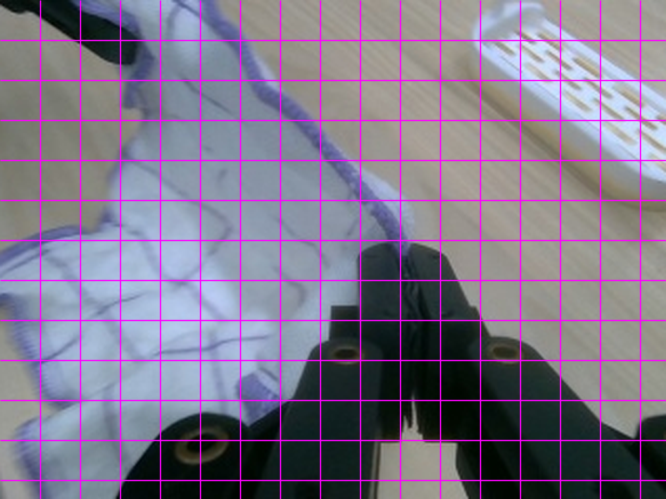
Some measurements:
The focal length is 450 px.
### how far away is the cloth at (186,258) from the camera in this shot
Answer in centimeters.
24.4

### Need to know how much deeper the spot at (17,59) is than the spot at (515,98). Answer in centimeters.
9.2

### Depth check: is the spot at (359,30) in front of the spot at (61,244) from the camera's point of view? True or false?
false

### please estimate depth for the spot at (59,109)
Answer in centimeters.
32.9

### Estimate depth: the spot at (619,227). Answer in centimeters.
23.5

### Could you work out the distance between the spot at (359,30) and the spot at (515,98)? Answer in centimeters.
13.3

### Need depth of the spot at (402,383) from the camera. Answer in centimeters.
7.8

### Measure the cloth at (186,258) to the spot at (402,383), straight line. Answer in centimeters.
19.0

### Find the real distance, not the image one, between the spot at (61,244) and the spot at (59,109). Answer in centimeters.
13.0

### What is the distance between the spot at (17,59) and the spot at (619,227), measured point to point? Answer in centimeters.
43.8

